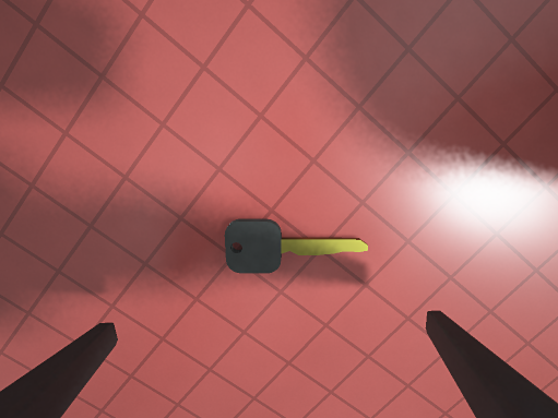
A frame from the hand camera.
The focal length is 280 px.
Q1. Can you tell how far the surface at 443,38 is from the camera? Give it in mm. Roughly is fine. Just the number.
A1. 78

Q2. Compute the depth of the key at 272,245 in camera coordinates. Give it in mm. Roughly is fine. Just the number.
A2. 96

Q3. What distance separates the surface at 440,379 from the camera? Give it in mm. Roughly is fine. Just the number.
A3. 110

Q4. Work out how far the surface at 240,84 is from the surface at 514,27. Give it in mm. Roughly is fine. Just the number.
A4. 85

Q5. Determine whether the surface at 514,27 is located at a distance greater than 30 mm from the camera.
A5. yep

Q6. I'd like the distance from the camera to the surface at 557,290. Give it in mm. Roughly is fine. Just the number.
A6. 97

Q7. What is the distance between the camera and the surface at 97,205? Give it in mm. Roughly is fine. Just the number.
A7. 99

